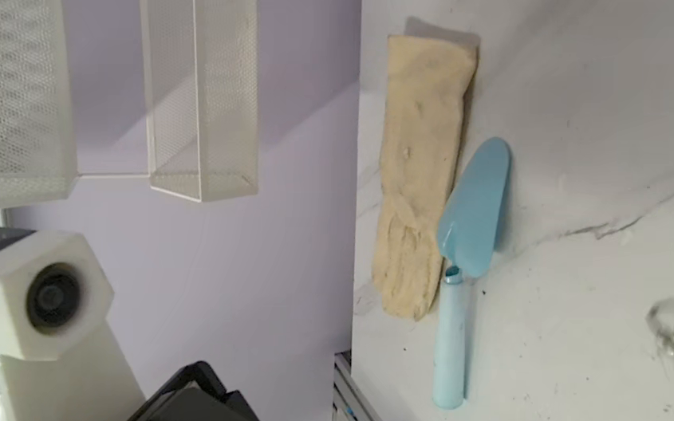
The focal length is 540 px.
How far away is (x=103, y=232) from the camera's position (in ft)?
2.041

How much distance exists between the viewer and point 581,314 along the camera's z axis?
0.985 ft

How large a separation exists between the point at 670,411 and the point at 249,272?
517 millimetres

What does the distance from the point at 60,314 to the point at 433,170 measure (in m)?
0.332

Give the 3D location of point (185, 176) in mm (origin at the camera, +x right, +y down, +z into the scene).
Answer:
(-159, -31, 575)

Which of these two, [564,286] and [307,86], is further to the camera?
[307,86]

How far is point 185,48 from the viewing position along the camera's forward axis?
57.9cm

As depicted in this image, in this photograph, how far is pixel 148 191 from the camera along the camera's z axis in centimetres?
62.8

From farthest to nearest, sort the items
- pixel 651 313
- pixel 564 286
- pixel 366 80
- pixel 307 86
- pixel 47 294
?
1. pixel 307 86
2. pixel 366 80
3. pixel 564 286
4. pixel 651 313
5. pixel 47 294

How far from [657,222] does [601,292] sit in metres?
0.050

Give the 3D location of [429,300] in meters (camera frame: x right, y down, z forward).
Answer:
(0.080, 0.074, 0.456)

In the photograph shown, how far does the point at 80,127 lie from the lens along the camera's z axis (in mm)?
579

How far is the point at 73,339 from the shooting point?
0.174 m

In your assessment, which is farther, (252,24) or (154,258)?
(154,258)

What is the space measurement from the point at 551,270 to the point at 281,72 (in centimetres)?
41.8

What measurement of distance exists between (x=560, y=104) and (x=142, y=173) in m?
0.456

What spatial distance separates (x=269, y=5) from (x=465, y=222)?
37.1 centimetres

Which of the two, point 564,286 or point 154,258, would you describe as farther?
point 154,258

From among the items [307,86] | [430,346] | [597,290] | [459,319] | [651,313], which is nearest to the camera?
[651,313]

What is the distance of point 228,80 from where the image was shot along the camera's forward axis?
1.597 feet

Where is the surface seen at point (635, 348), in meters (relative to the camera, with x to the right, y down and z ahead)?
(0.153, 0.067, 0.266)

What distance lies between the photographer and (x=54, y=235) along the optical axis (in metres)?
0.177

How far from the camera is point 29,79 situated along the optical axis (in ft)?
1.711
